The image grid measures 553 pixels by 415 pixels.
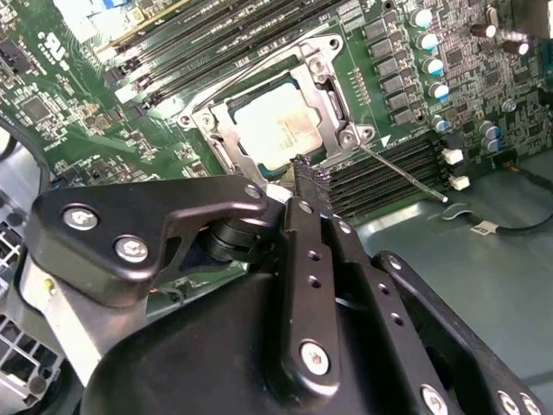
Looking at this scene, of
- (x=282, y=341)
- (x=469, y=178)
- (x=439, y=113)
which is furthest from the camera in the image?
(x=469, y=178)

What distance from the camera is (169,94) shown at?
0.200 meters

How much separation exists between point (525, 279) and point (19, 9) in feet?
0.932

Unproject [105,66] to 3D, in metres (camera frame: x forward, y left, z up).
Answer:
(0.193, 0.094, 0.077)

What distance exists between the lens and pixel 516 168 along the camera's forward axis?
21.3cm

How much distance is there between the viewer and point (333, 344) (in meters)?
0.067

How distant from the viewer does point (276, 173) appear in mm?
225

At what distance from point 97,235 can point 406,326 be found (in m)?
0.070

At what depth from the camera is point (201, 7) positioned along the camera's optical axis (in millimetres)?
177

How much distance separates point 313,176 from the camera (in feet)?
0.509

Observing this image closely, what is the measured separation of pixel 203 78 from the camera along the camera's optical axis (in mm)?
197

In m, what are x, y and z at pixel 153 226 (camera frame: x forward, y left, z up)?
(0.078, 0.027, -0.004)

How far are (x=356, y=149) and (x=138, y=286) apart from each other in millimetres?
177

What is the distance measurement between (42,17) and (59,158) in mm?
80

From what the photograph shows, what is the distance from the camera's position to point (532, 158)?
22.7 cm

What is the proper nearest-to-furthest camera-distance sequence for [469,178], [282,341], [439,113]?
[282,341], [439,113], [469,178]

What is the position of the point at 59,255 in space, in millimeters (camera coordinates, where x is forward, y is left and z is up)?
(66, 40, -9)

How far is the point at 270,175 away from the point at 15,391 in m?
0.205

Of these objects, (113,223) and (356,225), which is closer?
(113,223)

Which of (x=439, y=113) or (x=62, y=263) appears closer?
(x=62, y=263)

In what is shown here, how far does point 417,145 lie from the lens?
0.218m

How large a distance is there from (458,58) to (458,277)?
12.0cm
